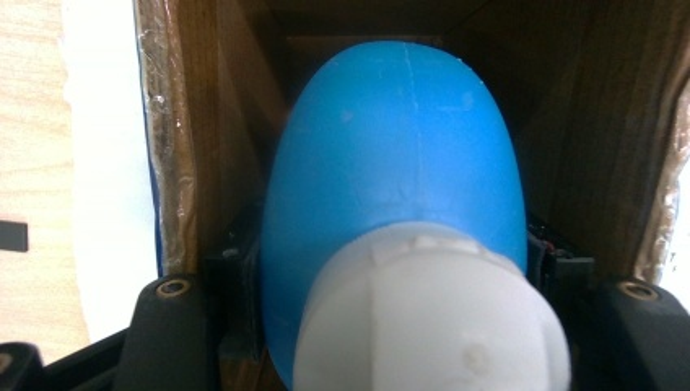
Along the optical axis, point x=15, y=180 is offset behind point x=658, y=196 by 170 millimetres.
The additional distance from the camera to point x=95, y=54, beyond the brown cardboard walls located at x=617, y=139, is 138 millimetres.
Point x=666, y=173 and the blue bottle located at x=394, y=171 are 53 millimetres apart.
